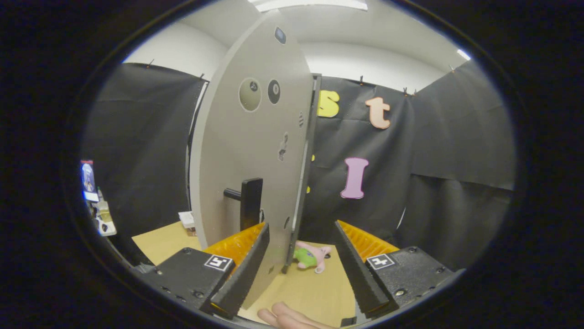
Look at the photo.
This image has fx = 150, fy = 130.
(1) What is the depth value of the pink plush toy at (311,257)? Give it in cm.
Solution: 60.2cm
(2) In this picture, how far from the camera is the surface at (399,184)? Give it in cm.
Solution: 87.8cm
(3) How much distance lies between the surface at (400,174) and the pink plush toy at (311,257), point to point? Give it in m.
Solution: 0.844m
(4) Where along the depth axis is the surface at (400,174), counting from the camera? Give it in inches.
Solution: 34.4in
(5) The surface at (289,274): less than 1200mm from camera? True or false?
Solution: true
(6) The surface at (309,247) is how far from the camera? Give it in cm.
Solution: 66.7cm
